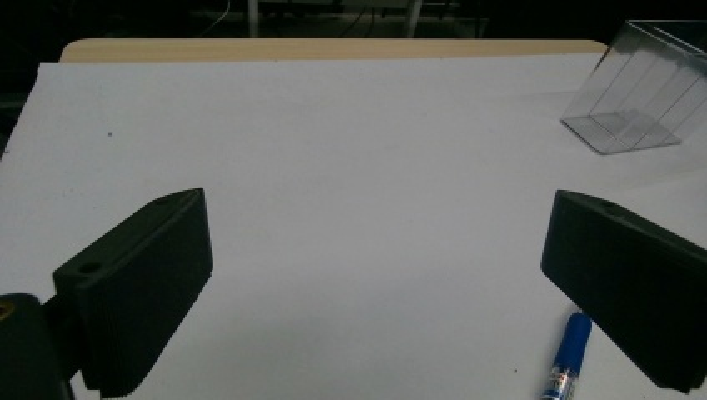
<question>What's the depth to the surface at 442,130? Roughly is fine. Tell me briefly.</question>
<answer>Approximately 0.33 meters.</answer>
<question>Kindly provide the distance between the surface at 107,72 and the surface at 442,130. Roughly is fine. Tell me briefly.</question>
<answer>It comes to 0.30 meters.</answer>
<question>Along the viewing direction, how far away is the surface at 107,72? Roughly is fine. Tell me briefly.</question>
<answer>It's roughly 0.32 meters from the lens.</answer>
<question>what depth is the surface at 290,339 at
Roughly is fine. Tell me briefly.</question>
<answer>It's about 0.18 meters away.</answer>
